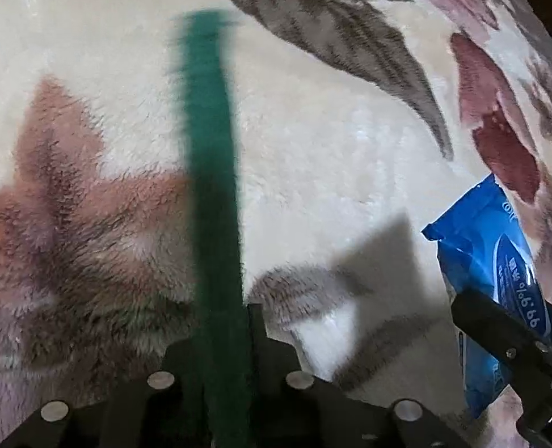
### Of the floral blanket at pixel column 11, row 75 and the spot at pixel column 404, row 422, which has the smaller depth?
the spot at pixel column 404, row 422

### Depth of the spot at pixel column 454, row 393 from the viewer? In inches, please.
8.9 inches

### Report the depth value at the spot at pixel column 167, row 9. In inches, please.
9.9 inches

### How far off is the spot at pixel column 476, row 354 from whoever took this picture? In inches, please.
5.7 inches

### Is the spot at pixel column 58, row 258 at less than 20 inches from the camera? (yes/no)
yes

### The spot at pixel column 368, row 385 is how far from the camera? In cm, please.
21.1 centimetres

